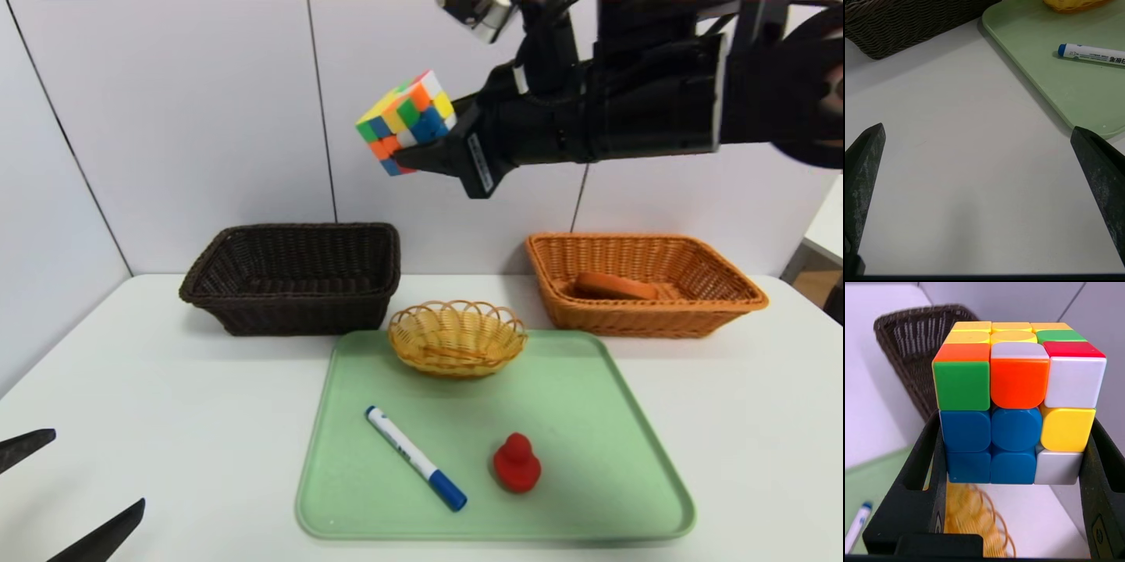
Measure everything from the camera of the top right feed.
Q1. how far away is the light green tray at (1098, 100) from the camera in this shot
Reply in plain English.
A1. Maybe 11.6 inches.

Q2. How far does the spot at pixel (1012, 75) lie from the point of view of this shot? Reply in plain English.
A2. Roughly 12.9 inches from the viewpoint.

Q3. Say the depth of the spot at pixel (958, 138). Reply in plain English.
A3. Maybe 11.2 inches.

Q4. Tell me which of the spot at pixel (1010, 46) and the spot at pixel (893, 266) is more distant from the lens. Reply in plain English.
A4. I'd go with the spot at pixel (1010, 46).

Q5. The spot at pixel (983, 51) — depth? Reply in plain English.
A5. Somewhere near 14.0 inches.

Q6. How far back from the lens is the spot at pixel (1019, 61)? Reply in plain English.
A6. 12.8 inches.

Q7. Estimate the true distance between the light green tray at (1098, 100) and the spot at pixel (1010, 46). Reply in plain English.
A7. It comes to 5.4 inches.

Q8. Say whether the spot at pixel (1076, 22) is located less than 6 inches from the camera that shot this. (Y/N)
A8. N

